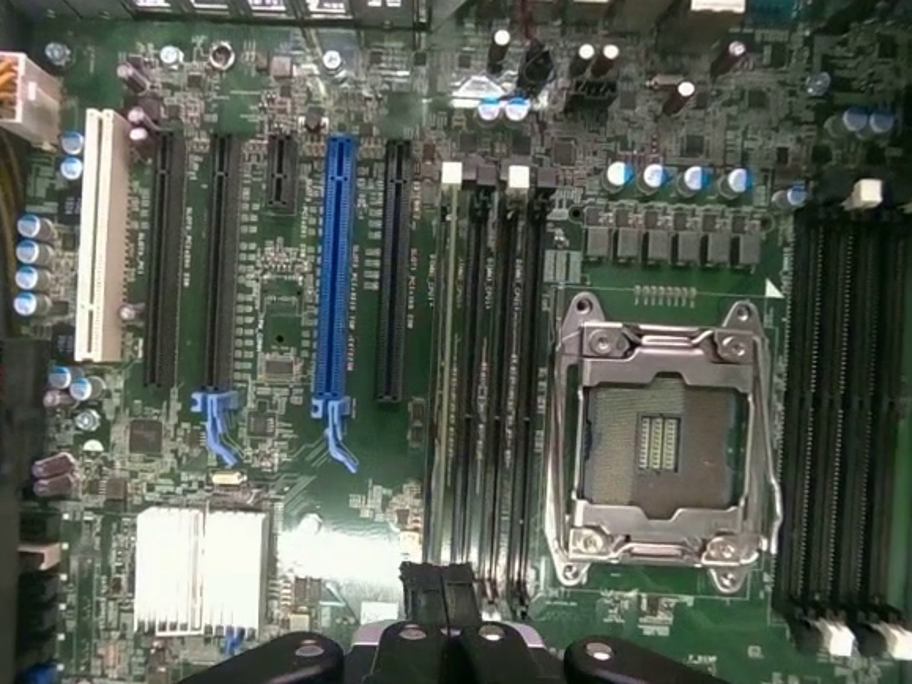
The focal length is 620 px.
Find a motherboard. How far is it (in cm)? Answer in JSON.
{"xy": [452, 292], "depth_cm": 21.9}
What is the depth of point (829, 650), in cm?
20.1
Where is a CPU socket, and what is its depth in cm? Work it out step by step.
Position in the image: (659, 460)
Endpoints: (659, 563), (671, 327)
Apparent size = √((671 - 659)² + (563 - 327)²) = 236 px
Physical size ≈ 8.2 cm
Distance = focal length · physical size / apparent size = 620 · 8.2 / 236 = 21.5 cm
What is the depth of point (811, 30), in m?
0.216
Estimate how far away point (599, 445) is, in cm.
21.6
